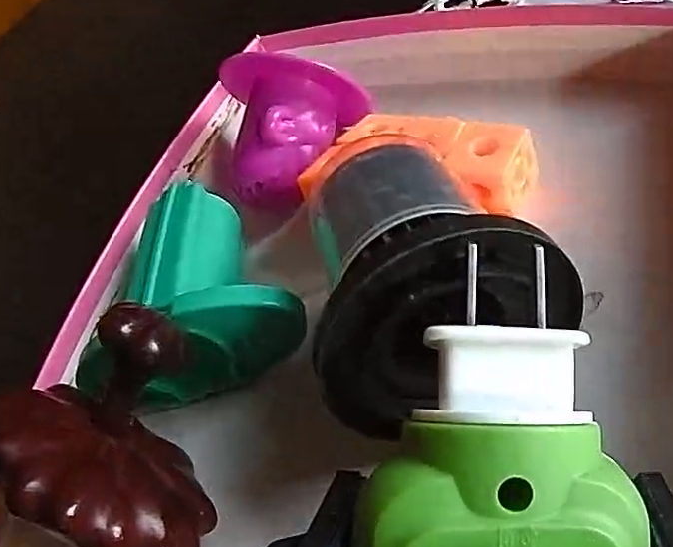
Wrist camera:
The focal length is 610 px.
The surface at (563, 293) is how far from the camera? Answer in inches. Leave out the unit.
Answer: 4.6
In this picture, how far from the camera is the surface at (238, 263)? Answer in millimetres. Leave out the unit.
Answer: 187
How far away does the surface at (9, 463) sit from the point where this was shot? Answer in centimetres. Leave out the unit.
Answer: 11.4
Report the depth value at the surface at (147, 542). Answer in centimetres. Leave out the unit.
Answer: 11.7
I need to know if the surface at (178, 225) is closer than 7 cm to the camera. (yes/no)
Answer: no
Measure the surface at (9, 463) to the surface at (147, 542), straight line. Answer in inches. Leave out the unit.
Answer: 1.4
